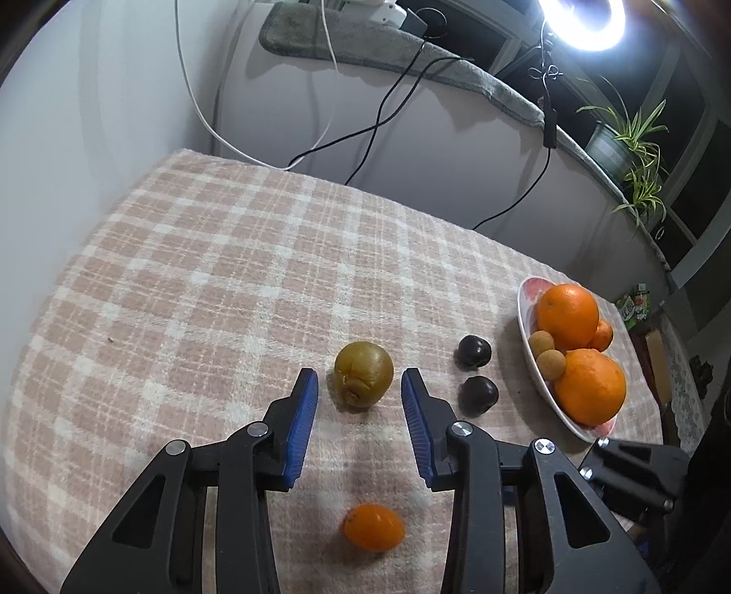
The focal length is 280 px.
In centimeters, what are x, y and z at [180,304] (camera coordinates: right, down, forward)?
(-10.7, 0.0, 14.3)

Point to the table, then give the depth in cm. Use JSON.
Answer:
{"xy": [205, 273], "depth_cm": 16.1}

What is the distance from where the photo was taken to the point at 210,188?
8.26 inches

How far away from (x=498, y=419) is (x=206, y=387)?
0.19m

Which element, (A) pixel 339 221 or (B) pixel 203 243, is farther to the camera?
(A) pixel 339 221

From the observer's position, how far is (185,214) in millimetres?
183

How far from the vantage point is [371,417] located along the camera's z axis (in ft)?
0.48

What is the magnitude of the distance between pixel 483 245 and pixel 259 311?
0.27 meters

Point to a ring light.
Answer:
[576, 25]

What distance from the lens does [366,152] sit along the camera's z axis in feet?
1.27

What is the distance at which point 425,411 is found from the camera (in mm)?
87

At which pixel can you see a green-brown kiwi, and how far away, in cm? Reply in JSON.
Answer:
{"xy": [362, 379], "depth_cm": 13.4}

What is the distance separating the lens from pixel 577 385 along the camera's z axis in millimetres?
163

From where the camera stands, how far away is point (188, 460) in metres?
0.06

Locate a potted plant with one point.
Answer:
(626, 141)

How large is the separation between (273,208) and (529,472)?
240 mm

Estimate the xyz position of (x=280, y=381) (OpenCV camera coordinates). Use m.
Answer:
(-0.042, 0.041, 0.140)

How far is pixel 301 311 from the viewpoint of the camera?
0.563 ft

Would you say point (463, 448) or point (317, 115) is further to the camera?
point (317, 115)

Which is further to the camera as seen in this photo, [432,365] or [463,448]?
[432,365]

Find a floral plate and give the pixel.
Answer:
(525, 320)

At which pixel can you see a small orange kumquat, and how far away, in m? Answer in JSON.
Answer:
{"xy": [373, 526], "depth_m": 0.095}

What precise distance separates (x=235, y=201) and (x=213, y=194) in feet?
0.08
